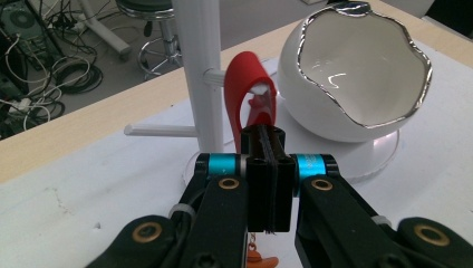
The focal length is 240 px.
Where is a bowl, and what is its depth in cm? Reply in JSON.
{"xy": [358, 73], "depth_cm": 26.1}
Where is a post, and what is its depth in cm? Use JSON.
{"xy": [195, 67], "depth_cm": 12.1}
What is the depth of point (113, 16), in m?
1.63
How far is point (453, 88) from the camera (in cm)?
32.6
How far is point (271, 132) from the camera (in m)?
0.11
